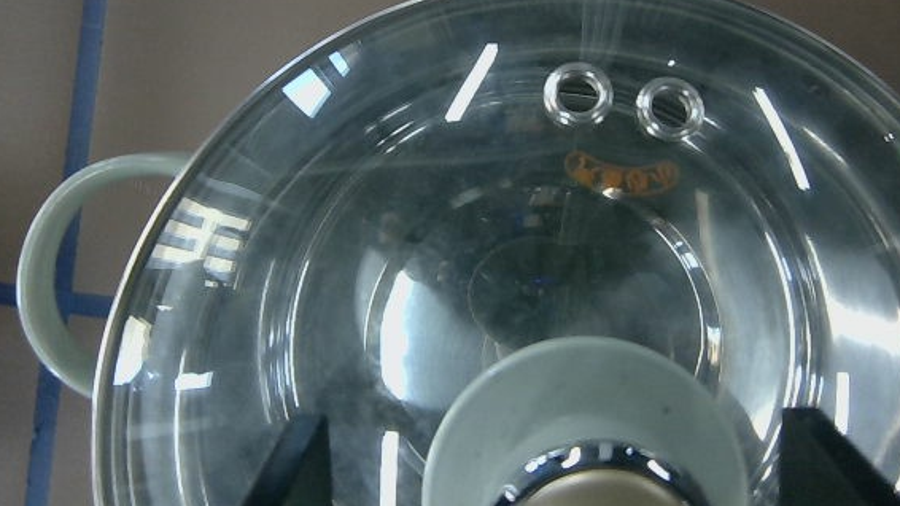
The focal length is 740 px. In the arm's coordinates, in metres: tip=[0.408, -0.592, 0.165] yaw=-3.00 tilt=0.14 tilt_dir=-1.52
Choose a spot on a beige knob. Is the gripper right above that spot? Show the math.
Beige knob: at (593, 502)
Going straight down, the gripper lands at: (549, 427)
Error right in the picture: about 0.007 m
Error up in the picture: about -0.008 m
Picture right, in the arm's axes = (cos(yaw), sin(yaw)) = (cos(-3.00), sin(-3.00)) = (-0.990, -0.141)
Picture up, in the arm's axes = (-sin(yaw), cos(yaw)) = (0.141, -0.990)
Move = error right * picture right + error up * picture up = 0.007 * (-0.990, -0.141) + (-0.008) * (0.141, -0.990) = (-0.008, 0.007) m
New position = tip + move = (0.408, -0.592) + (-0.008, 0.007) = (0.400, -0.585) m
Distance to move = sqrt((-0.008)^2 + 0.007^2) = 0.011 m
Lined up (within 0.02 m)? 0.011 < 0.02, so yes
